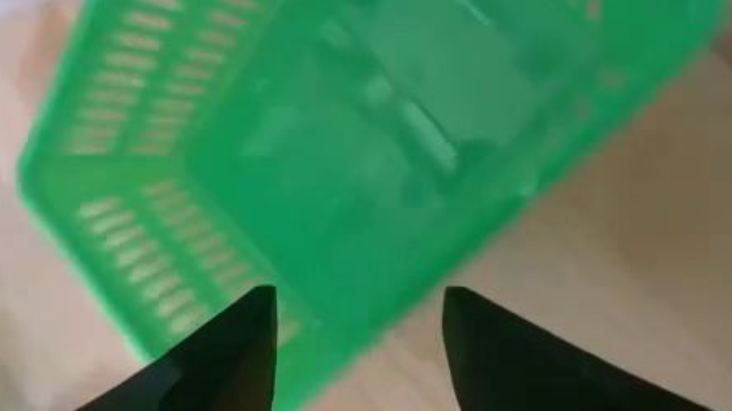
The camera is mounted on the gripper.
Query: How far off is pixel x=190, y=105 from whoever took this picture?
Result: 180mm
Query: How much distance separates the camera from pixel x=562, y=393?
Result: 69mm
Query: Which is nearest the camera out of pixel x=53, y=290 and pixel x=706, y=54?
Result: Pixel x=706, y=54
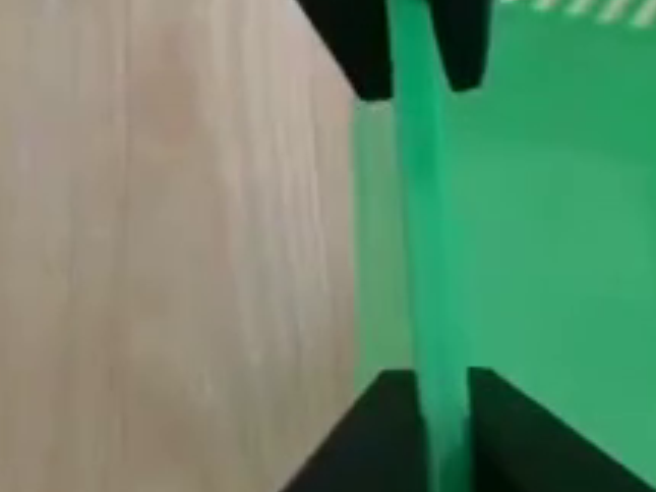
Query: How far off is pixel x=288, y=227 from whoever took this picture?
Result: 235mm
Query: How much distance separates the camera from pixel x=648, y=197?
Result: 192mm
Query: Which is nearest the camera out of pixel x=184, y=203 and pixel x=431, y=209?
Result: Pixel x=431, y=209
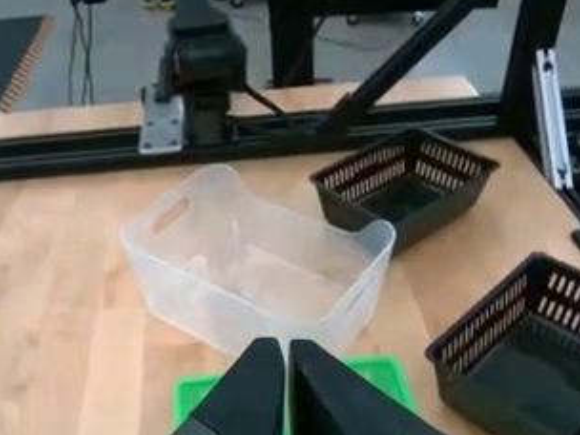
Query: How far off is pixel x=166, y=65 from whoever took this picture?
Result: 677mm
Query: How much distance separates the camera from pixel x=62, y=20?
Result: 3278mm
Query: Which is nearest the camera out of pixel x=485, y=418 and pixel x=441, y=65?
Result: Pixel x=485, y=418
